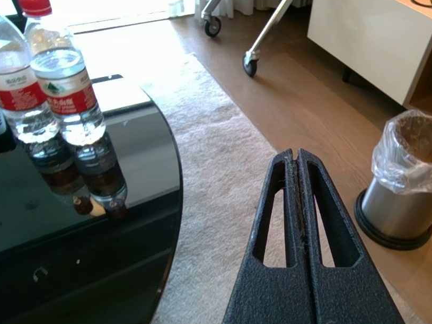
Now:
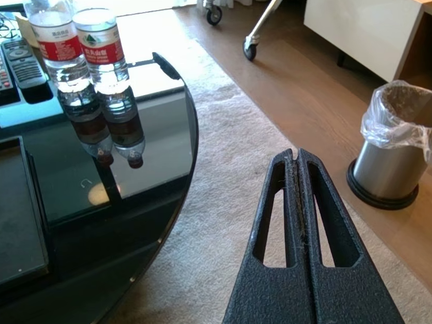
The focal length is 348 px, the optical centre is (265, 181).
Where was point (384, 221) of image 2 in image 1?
[396, 264]
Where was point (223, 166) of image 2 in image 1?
[220, 199]
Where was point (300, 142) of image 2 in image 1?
hidden
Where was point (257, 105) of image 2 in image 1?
[257, 127]
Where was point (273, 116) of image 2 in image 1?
[274, 140]
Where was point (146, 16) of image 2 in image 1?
[141, 27]
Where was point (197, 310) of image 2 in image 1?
out of view
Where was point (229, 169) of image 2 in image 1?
[225, 203]
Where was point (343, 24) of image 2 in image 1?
[350, 39]
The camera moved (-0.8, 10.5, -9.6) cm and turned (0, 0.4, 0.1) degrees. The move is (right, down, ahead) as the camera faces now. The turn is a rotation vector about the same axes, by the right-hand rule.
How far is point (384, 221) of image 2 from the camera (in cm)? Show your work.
Match in image 1: (396, 264)
Lens distortion: small
Without the rotation = (396, 264) rotated by (0, -0.4, -0.1) degrees = (393, 264)
Disparity in y = 264 - 221 = 43 px
Pixels from centre = 264 - 181 = 83 px
Depth = (focal length · move down - pixels from centre · move ahead) / disparity = (348 · 10.5 - 83 · (-9.6)) / 43 = (3654 - (-796.8)) / 43 = 4450.8 / 43 = 103.5 cm
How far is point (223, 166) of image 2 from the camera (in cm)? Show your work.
Match in image 1: (220, 199)
Lens distortion: small
Without the rotation = (220, 199) rotated by (0, -0.4, -0.1) degrees = (218, 199)
Disparity in y = 199 - 166 = 33 px
Pixels from centre = 199 - 181 = 18 px
Depth = (focal length · move down - pixels from centre · move ahead) / disparity = (348 · 10.5 - 18 · (-9.6)) / 33 = (3654 - (-172.8)) / 33 = 3826.8 / 33 = 116.0 cm
